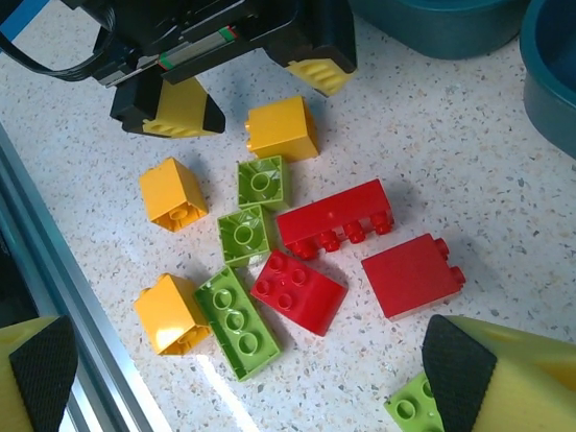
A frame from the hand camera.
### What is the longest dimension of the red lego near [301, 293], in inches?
Approximately 2 in

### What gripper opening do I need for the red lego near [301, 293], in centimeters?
Approximately 3 cm

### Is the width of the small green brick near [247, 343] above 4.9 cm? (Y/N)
N

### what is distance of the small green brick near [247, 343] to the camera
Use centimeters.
Approximately 25 cm

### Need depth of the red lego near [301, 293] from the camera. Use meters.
Approximately 0.24 m

